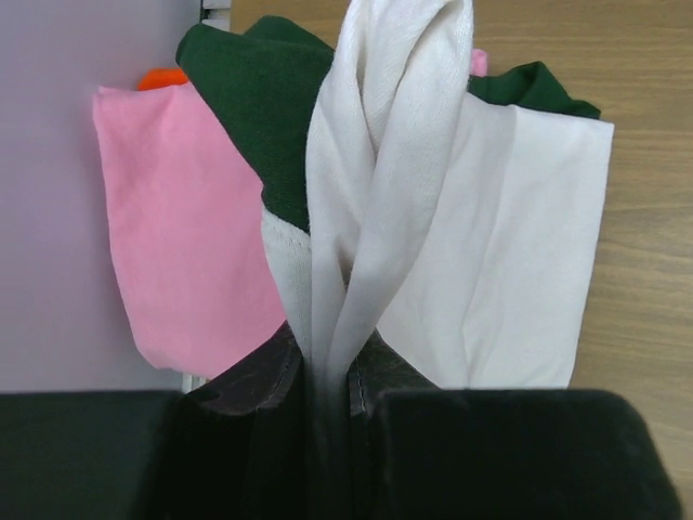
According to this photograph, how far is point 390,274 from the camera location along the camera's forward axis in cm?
10.2

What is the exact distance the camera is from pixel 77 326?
0.984 ft

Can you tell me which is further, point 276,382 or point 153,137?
point 153,137

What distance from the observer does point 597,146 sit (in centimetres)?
24.7

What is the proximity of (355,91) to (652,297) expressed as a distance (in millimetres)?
247

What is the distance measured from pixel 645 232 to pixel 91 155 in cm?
36.6

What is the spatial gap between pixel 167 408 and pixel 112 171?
31.2 cm

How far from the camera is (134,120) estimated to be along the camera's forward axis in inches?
11.44

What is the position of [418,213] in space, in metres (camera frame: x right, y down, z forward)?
(0.017, -0.013, 0.102)

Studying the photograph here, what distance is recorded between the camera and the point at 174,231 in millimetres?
298

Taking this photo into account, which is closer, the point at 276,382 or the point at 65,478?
the point at 65,478

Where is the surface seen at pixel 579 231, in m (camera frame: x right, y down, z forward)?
(0.138, -0.021, 0.252)

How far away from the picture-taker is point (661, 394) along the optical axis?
258 mm

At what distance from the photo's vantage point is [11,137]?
9.55 inches

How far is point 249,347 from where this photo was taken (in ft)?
0.949

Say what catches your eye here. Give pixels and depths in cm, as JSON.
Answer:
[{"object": "purple side wall", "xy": [66, 194], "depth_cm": 27.9}, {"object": "white cloth", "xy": [287, 260], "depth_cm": 11.0}]

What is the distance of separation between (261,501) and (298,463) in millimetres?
15

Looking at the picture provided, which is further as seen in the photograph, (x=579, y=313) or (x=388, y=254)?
(x=579, y=313)
